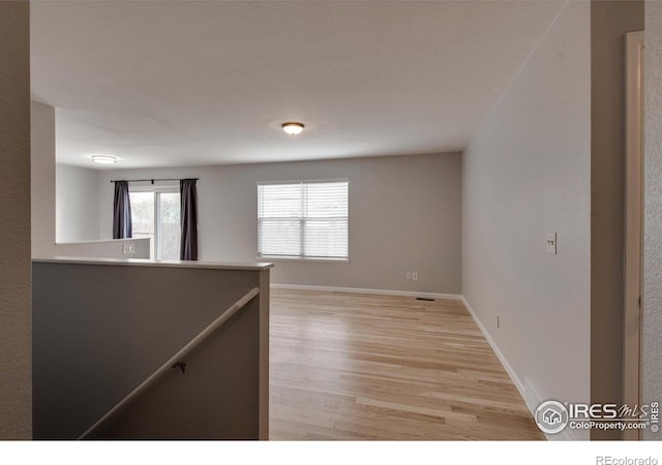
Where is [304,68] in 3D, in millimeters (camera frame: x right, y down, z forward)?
(-197, -1226, 2115)

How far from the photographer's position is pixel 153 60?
2006mm

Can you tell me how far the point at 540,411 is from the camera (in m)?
1.74

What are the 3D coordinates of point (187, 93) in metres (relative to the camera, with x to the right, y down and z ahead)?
(-1.29, -1.25, 2.54)

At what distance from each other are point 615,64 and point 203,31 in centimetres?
212

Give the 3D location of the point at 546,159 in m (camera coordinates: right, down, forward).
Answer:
(1.29, -0.43, 1.69)

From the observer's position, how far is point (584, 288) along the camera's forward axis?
1316mm

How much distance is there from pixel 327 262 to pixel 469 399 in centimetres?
353

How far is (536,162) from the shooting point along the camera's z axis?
1.82 metres

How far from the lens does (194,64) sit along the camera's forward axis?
206 cm

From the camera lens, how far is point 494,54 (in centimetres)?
194

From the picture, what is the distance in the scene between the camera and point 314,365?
257cm

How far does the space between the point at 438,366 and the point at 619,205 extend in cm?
186

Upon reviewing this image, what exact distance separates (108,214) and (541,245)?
7.86 m

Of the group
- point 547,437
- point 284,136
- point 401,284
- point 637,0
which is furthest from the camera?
point 401,284

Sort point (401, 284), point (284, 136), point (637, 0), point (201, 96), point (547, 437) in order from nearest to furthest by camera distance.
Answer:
point (637, 0) < point (547, 437) < point (201, 96) < point (284, 136) < point (401, 284)

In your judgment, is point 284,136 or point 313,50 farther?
point 284,136

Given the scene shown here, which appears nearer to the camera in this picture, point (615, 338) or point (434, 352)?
point (615, 338)

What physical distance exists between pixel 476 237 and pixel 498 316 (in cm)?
121

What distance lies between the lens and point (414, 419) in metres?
1.83

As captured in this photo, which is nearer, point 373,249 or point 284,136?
point 284,136

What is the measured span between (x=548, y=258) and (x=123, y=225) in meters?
7.35

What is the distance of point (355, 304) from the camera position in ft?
14.7
